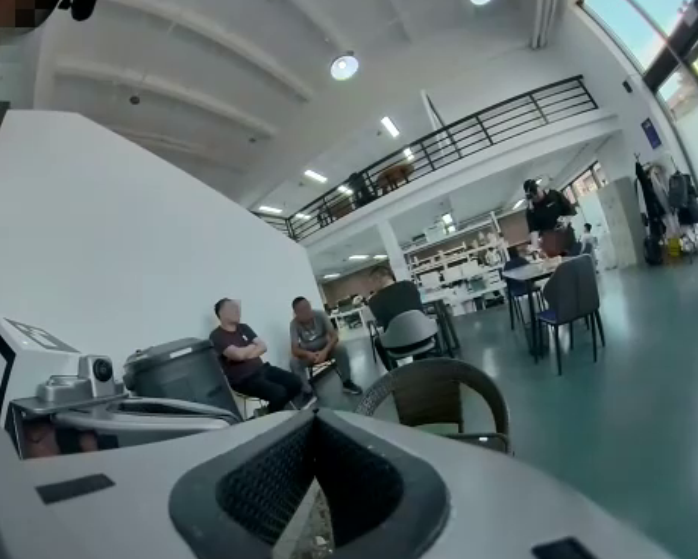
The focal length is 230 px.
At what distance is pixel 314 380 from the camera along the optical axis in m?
2.994

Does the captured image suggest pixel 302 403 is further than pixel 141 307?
Yes

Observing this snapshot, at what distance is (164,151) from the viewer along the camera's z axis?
402.9 centimetres

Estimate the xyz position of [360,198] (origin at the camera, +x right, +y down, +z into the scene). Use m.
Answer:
(0.271, -1.780, 4.961)

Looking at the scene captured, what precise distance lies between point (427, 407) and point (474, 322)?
320.8 centimetres

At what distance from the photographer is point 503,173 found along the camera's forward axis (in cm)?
389.7

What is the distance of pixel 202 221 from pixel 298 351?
1744 millimetres

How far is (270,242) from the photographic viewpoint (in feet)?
9.944

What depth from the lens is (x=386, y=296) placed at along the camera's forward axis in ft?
5.719

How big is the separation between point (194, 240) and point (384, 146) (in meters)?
6.241

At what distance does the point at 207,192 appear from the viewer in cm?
232.9

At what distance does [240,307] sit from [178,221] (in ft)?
3.604

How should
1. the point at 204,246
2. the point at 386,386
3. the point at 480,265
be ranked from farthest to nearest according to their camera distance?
the point at 480,265, the point at 204,246, the point at 386,386

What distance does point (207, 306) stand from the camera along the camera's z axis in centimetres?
183.6

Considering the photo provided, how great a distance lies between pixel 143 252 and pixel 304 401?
2153 mm

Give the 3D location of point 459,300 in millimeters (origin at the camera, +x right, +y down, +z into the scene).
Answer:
(2078, 363, 4194)

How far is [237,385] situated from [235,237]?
170.3 centimetres

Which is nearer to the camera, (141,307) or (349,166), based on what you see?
(141,307)

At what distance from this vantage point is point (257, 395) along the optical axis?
1529 mm

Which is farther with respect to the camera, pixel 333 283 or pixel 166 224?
pixel 333 283

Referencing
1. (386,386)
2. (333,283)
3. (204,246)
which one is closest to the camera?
(386,386)

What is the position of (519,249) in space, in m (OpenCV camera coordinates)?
(4.730, -0.865, 5.758)

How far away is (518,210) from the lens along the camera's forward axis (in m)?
5.745
